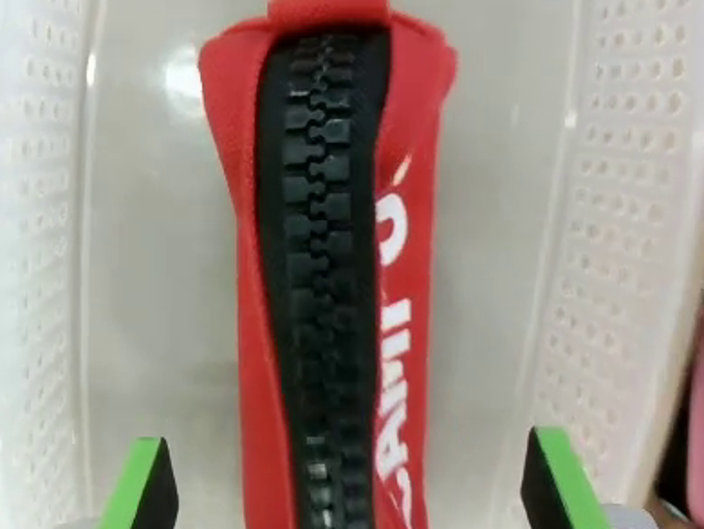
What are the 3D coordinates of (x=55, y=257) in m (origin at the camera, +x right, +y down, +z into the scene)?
(-0.104, -0.002, 0.215)

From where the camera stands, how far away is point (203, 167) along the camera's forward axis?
23.3cm

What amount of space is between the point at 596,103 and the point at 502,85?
0.037 meters

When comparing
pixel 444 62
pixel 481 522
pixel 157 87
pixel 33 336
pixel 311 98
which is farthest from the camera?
pixel 481 522

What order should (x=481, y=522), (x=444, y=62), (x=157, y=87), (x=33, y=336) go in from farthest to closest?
(x=481, y=522) → (x=157, y=87) → (x=33, y=336) → (x=444, y=62)

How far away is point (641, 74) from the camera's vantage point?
20.4 cm

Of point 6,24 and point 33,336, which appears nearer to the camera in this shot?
point 6,24

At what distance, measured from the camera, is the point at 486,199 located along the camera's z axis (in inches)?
9.85

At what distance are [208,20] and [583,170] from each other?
0.488ft

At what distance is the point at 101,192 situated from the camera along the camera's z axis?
0.756 feet

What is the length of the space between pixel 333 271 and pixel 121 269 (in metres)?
0.128

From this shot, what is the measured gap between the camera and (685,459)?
37.7cm

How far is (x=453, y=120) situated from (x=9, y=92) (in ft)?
0.511

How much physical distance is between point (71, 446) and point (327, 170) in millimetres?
179

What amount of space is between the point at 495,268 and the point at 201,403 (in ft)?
0.422

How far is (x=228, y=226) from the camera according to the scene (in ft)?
0.785

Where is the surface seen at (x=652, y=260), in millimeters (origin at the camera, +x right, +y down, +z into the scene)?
(98, -1, 199)

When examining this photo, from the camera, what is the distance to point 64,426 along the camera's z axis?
23.3 cm

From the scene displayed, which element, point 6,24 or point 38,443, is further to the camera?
point 38,443

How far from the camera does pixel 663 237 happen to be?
194 millimetres

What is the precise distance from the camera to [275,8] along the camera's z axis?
15.2 cm

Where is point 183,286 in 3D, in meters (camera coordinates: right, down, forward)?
(-0.064, 0.008, 0.242)

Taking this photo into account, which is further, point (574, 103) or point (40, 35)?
point (574, 103)
